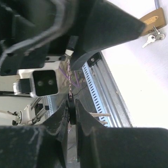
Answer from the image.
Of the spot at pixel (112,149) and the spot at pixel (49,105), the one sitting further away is the spot at pixel (49,105).
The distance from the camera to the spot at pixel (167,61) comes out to 0.360 m.
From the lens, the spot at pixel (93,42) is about 0.154 m away.
